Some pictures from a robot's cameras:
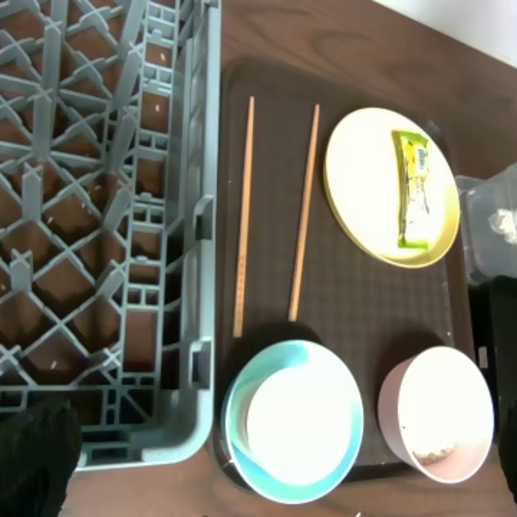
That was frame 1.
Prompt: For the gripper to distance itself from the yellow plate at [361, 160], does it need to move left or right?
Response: left

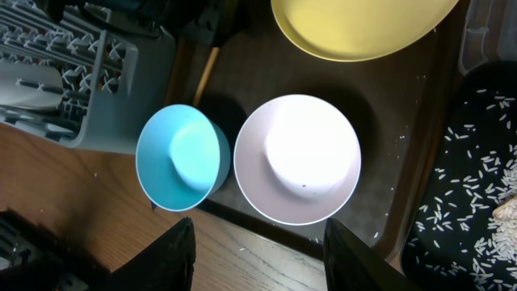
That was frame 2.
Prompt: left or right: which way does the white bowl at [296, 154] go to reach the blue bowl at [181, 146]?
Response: left

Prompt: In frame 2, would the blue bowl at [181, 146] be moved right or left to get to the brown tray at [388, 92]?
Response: right

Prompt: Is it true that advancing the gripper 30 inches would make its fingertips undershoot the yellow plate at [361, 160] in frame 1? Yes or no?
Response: no

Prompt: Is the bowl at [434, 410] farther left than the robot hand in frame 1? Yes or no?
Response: no

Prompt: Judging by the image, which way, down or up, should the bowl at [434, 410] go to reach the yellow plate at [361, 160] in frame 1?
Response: up

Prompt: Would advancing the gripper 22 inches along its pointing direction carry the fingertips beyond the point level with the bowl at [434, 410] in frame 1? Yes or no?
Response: yes

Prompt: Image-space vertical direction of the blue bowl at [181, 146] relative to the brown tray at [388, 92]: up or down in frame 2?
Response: down

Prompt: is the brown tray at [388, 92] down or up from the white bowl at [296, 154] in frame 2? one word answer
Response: up

